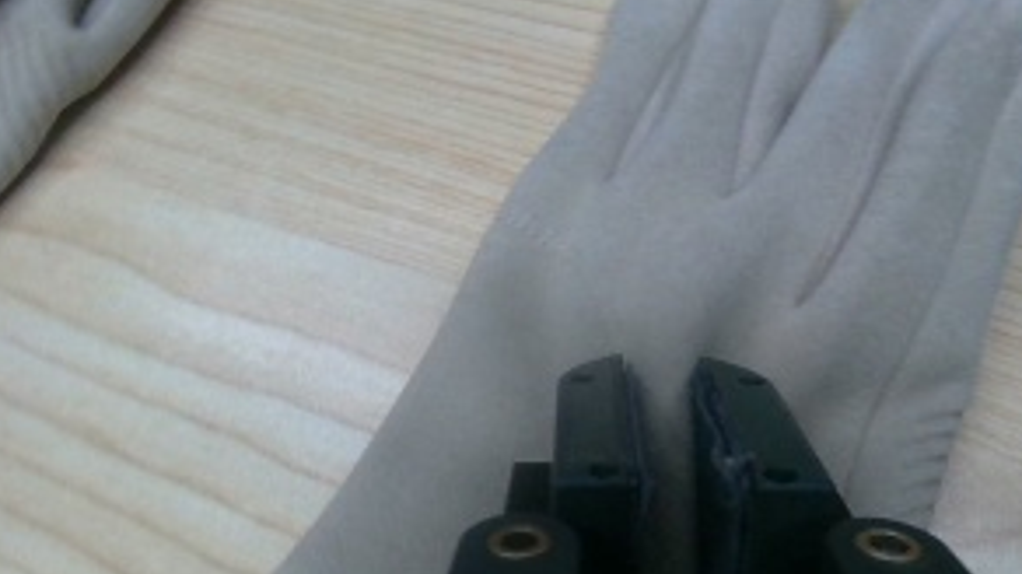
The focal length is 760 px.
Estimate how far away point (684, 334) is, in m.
0.100
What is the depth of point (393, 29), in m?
0.166
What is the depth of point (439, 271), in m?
0.134
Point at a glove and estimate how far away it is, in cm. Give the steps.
Pixel: (761, 211)
Endpoints: (487, 238), (949, 446)
Size in the image = √((949 − 487)² + (446 − 238)²) = 507 px
True size ≈ 7.1 cm
Distance from the camera = focal length × true size / size in the image = 760 × 7.1 / 507 = 10.6 cm
